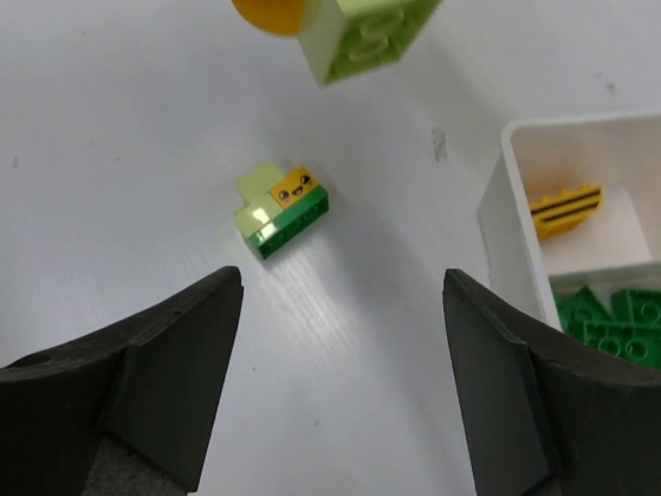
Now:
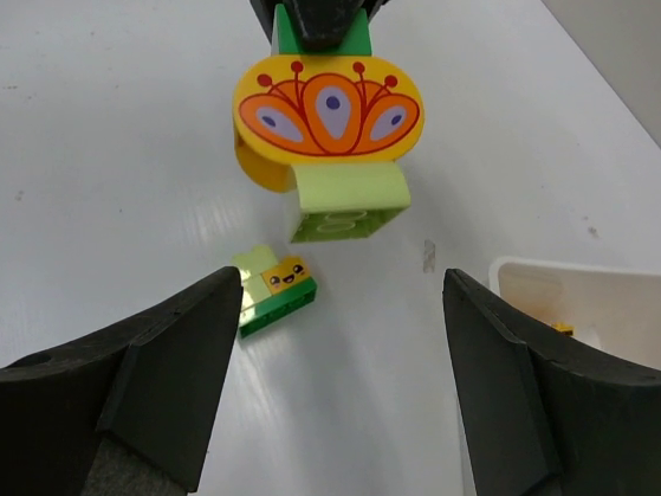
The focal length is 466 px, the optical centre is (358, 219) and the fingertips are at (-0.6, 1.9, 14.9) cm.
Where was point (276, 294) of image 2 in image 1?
[287, 208]
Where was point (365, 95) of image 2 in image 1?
out of view
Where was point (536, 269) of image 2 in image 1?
[551, 129]
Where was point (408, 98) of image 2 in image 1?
out of view
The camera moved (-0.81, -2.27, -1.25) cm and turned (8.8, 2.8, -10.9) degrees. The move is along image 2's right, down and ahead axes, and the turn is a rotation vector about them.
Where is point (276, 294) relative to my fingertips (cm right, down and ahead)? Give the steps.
In image 1: (287, 208)
Lens distortion: small
With the camera's turn undone = (287, 208) rotated by (-8.8, -2.8, 10.9) degrees = (260, 264)
Shift in y = 264 − 294 = -30 px
Pixels from centre = 264 − 219 = 45 px
Depth = (focal length × move down − pixels from centre × move ahead) / shift = (466 × (-2.27) − 45 × (-1.25)) / (-30) = (-1057.82 − (-56.25)) / (-30) = -1001.57 / (-30) = 33.4 cm
Right of the camera = (x − centre x) × depth / focal length = (276 − 358) × 33.4 / 466 = -5.9 cm
Down from the camera = (y − centre y) × depth / focal length = (294 − 219) × 33.4 / 466 = 5.4 cm
Offset = (right, down, depth) − fingertips = (-5.9, 5.4, 33.4) − (-0.6, 1.9, 14.9) = (-5.3, 3.5, 18.5) cm
If I closed now, would that point be between the fingertips? no
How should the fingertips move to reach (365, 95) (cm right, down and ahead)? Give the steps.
In image 1: out of view, so can't triangulate
Depth by eye ≈ 15.3 cm
Right of the camera = (x − centre x) × depth / focal length = (365 − 358) × 15.3 / 466 = 0.2 cm
Down from the camera = (y − centre y) × depth / focal length = (95 − 219) × 15.3 / 466 = -4.1 cm
Offset = (right, down, depth) − fingertips = (0.2, -4.1, 15.3) − (-0.6, 1.9, 14.9) = (0.8, -6.0, 0.4) cm
If I closed now, would that point be between the fingertips? no
